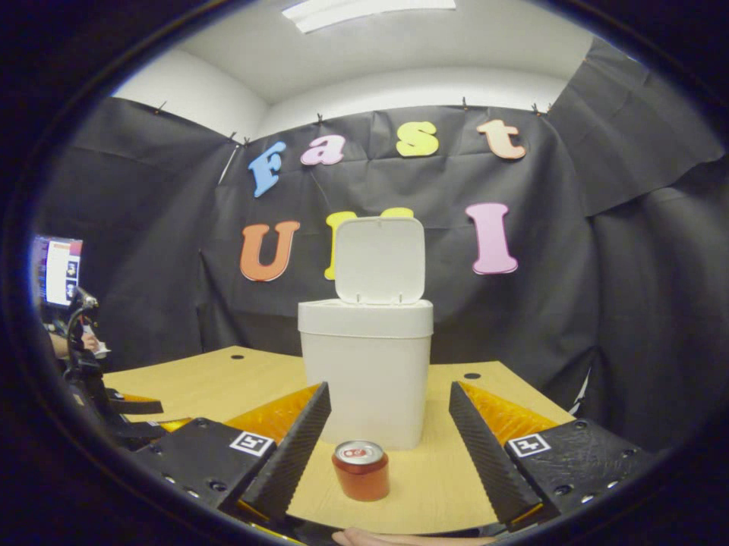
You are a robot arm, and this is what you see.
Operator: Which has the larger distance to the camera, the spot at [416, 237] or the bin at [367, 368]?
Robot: The spot at [416, 237]
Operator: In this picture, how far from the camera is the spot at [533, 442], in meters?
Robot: Approx. 0.050 meters
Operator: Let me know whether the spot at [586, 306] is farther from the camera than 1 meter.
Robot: No
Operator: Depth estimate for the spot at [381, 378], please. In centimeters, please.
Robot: Approx. 30.7 centimeters
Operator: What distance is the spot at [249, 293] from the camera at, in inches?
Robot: Approx. 39.6 inches
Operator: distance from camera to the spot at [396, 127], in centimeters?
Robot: Approx. 97.9 centimeters
